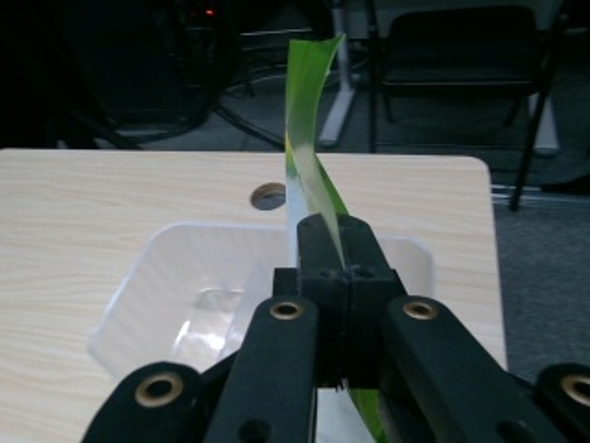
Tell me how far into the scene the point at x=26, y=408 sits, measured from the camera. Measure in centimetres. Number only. 35.9
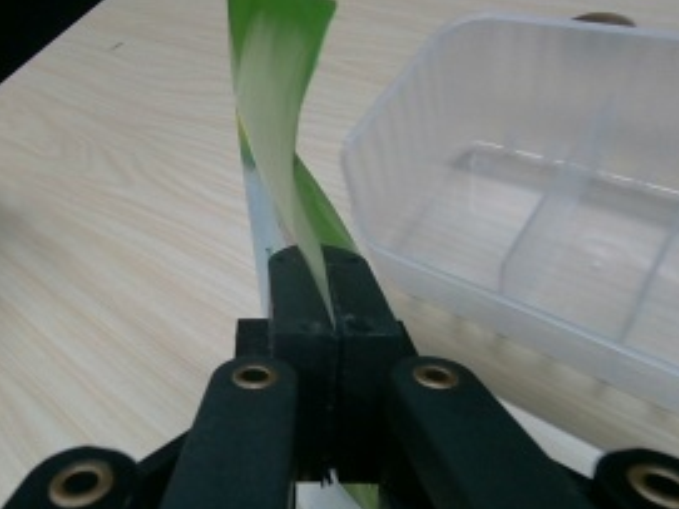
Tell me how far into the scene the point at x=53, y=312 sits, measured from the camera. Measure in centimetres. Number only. 36.7
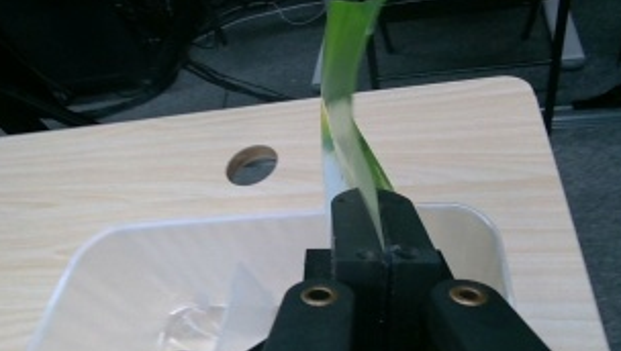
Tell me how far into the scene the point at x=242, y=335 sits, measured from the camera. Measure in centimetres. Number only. 25.8
